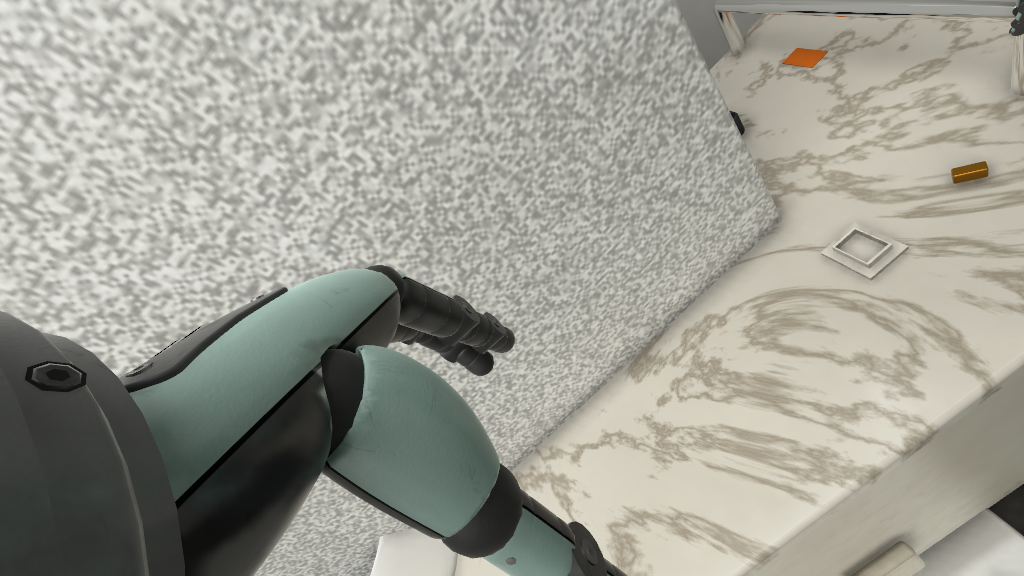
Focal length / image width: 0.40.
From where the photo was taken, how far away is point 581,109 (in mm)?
459

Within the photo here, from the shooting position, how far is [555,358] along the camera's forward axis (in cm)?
65.6

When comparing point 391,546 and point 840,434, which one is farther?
point 391,546

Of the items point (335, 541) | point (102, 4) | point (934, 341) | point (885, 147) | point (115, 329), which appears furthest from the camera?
point (335, 541)

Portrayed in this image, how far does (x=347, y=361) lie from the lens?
7.6 centimetres

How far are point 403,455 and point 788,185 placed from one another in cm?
78.8

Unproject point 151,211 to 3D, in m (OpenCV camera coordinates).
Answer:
(-0.313, -0.067, 0.375)

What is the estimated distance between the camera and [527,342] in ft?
2.024

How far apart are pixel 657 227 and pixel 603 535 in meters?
0.442

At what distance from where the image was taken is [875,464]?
18.21 inches

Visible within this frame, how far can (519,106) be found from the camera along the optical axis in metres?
0.435

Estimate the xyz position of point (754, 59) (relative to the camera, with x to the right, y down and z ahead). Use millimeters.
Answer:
(487, -459, 866)

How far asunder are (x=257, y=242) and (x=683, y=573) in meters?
0.615

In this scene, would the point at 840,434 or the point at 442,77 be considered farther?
the point at 840,434

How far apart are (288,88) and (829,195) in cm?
71.0

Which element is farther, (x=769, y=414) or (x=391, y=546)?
(x=391, y=546)

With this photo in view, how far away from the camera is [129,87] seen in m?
0.327

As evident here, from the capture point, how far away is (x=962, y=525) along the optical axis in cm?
95.3

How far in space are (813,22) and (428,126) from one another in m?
0.833

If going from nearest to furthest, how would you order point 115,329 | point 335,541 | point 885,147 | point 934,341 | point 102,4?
1. point 102,4
2. point 115,329
3. point 934,341
4. point 885,147
5. point 335,541

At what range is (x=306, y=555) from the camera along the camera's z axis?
70.5cm

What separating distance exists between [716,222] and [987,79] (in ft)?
1.258

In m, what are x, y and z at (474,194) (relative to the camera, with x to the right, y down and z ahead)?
(-0.041, -0.102, 0.469)
